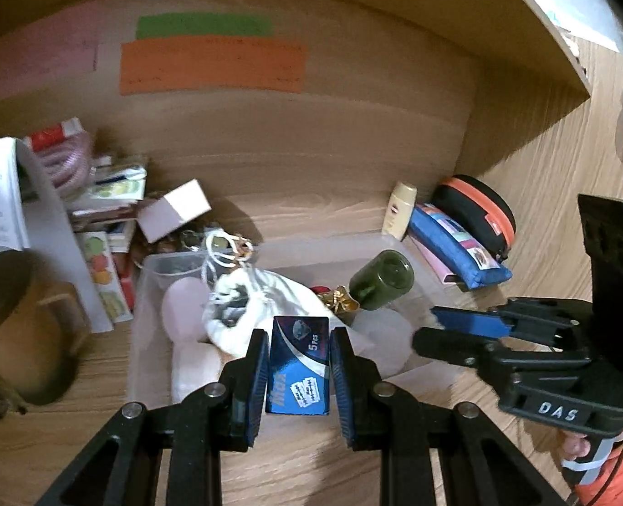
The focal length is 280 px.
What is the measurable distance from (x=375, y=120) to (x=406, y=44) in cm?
12.3

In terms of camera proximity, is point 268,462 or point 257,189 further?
point 257,189

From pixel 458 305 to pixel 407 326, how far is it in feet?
0.454

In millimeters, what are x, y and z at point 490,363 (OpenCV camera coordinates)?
(95, 56, 117)

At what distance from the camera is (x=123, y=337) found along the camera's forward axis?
220 mm

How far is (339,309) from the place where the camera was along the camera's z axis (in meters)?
0.229

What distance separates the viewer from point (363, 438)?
0.063 m

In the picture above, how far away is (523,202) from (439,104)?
196 millimetres

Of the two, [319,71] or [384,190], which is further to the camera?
[384,190]

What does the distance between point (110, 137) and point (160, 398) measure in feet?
0.821

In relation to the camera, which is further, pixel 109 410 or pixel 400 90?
pixel 400 90

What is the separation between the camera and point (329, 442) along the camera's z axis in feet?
0.587

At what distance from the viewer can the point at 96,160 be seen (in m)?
0.188

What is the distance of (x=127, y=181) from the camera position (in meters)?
0.196

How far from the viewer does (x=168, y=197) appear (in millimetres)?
232

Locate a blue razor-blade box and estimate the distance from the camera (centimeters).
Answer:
(299, 366), 11.2 centimeters

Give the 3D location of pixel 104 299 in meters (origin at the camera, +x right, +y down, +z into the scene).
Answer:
(-0.194, 0.042, 0.208)

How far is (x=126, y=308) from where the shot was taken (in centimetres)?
22.8
